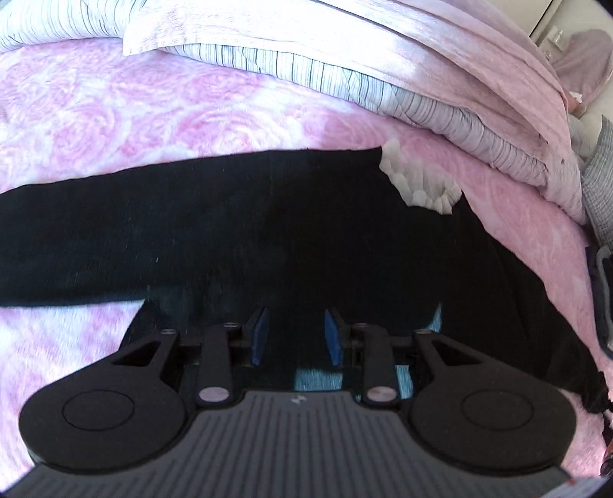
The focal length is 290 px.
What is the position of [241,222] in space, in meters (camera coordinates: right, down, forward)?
(-0.045, -0.021, 0.223)

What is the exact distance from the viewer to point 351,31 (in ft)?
0.937

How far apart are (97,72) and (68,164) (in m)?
0.214

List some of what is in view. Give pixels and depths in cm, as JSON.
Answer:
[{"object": "pink rose-patterned blanket", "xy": [115, 115], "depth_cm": 26.8}, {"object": "striped duvet", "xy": [345, 84], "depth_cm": 35.2}, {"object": "pale pink cover", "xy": [421, 42], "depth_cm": 28.0}, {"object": "black garment", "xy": [237, 238], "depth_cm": 21.5}]

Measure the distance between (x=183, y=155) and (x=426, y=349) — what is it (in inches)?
10.69

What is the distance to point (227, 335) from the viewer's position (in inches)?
3.78

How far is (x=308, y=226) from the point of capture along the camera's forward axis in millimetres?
238

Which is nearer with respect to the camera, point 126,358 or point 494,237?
point 126,358

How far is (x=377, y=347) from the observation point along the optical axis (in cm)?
8.6

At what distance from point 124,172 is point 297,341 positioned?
211 mm

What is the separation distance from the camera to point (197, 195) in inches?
8.88

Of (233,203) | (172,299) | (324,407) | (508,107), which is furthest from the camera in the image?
(508,107)

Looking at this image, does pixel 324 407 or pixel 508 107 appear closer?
pixel 324 407

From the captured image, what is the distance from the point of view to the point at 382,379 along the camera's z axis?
68mm

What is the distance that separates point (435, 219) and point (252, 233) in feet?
0.652

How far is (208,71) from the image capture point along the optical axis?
0.345 m

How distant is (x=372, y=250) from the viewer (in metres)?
0.244

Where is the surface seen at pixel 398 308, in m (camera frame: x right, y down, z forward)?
(0.081, 0.049, 0.222)
